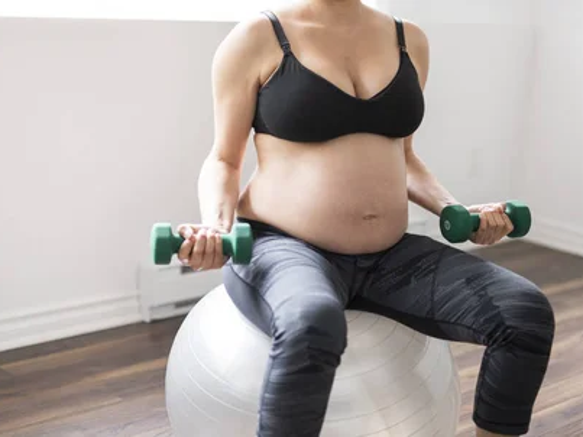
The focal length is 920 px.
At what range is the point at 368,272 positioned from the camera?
59.5 inches

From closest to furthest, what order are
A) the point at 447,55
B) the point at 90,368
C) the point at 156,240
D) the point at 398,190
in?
the point at 156,240 < the point at 398,190 < the point at 90,368 < the point at 447,55

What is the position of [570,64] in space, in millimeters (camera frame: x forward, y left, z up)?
(3097, -932, 515)

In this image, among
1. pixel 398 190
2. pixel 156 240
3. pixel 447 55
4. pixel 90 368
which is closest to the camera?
pixel 156 240

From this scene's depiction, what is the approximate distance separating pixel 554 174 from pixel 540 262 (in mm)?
358

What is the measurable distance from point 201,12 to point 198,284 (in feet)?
2.39

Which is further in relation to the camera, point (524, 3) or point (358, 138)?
point (524, 3)

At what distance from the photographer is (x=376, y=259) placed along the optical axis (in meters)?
1.52

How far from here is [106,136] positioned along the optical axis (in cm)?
227

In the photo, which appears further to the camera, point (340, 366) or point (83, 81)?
point (83, 81)

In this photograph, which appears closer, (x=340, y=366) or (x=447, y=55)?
(x=340, y=366)

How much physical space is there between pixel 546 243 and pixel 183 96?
1.54 m

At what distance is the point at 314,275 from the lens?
1361 mm

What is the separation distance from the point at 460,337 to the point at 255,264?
1.10 feet

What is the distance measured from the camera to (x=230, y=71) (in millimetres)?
1514

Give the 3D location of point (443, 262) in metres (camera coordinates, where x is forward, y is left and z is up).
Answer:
(1.49, -0.24, -0.07)

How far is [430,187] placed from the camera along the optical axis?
5.45 ft

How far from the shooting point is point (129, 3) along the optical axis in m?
2.35

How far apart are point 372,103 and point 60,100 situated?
37.9 inches

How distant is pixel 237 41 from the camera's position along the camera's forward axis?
1.51 m

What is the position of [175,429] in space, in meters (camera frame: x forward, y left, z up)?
(1.49, 0.19, -0.34)

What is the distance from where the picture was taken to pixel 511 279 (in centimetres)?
143

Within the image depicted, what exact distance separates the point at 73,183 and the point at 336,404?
113 centimetres
